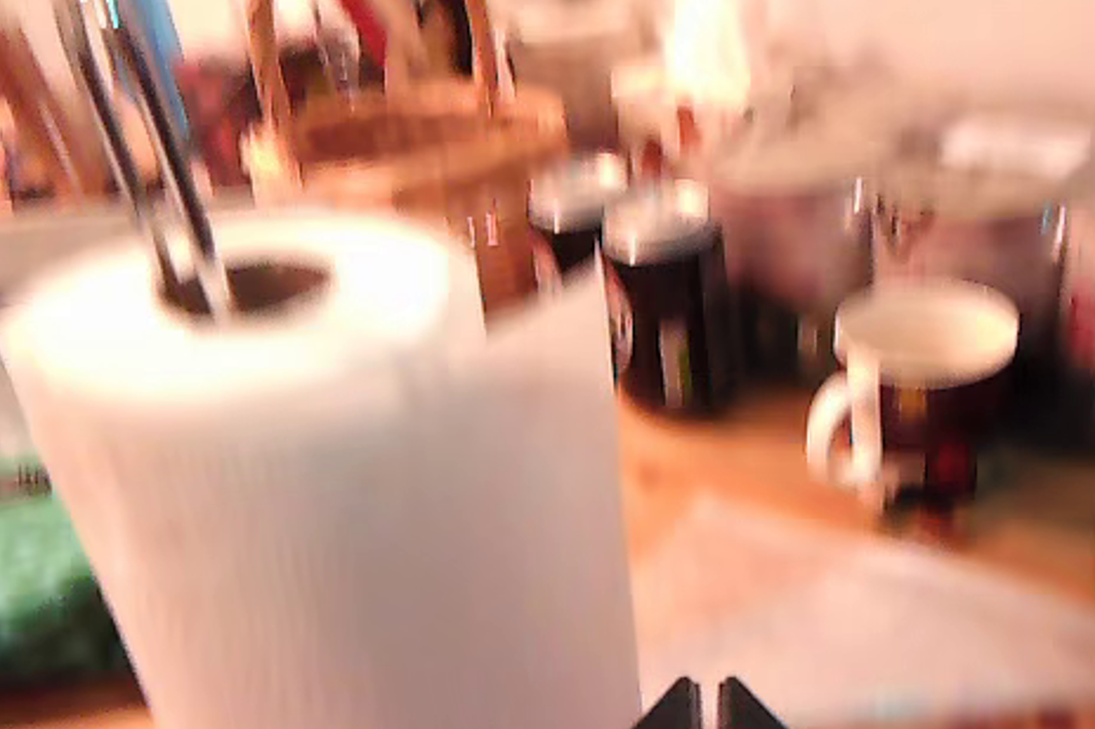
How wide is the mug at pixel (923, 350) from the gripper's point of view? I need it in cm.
About 7 cm, judging by the image.

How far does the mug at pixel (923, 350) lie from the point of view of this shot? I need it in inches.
The depth is 21 in.

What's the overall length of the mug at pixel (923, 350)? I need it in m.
0.11 m, roughly.

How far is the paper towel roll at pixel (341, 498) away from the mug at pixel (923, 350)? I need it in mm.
They're about 376 mm apart.

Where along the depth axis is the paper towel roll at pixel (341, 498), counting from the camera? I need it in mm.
That's 204 mm.

